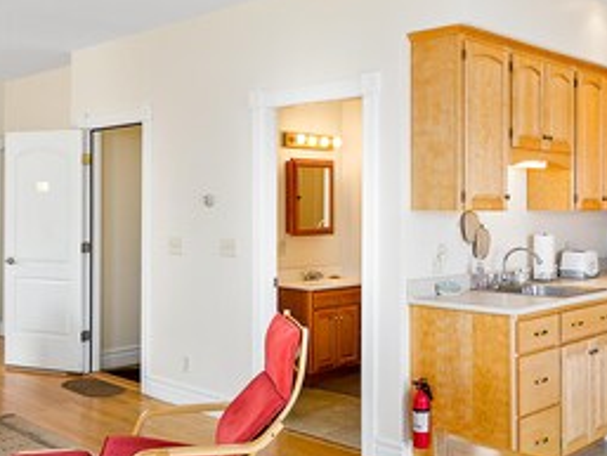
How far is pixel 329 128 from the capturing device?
23.4ft

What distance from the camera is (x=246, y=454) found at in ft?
8.98

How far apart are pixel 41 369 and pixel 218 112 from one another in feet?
9.42

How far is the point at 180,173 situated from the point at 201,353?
1.30 m

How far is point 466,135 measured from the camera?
4.21 metres

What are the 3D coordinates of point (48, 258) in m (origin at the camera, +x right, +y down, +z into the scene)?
(-2.20, 0.27, 6.77)

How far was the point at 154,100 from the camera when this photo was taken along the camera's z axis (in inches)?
239

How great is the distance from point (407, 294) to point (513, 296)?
1.95 ft

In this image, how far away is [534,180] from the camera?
5283mm

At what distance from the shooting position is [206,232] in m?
5.59

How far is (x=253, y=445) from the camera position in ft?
8.84

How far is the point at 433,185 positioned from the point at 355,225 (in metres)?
3.08

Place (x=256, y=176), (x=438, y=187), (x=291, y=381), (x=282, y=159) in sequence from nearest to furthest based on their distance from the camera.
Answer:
(x=291, y=381)
(x=438, y=187)
(x=256, y=176)
(x=282, y=159)

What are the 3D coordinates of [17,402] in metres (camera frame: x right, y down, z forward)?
(-2.05, 1.25, 5.56)

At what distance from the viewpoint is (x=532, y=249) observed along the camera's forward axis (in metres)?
5.36

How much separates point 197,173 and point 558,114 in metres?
2.39

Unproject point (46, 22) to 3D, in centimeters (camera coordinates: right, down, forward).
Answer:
(-188, -148, 586)

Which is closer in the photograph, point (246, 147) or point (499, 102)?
point (499, 102)

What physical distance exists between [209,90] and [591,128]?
2.54 m

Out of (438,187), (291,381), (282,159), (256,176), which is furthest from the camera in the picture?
(282,159)

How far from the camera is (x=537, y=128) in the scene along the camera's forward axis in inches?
190

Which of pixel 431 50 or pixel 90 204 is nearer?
pixel 431 50

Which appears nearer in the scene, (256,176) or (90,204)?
(256,176)
